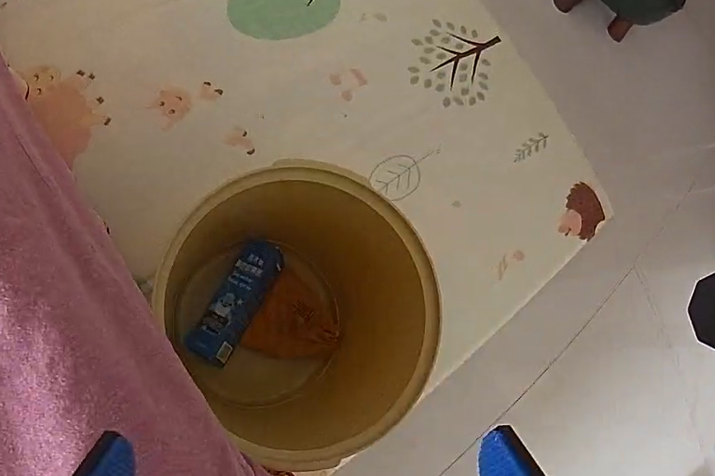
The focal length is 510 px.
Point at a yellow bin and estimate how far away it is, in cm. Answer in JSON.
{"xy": [357, 383], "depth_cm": 61.1}
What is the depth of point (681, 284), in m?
1.019
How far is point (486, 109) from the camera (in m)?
0.858
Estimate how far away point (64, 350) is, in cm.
19.0
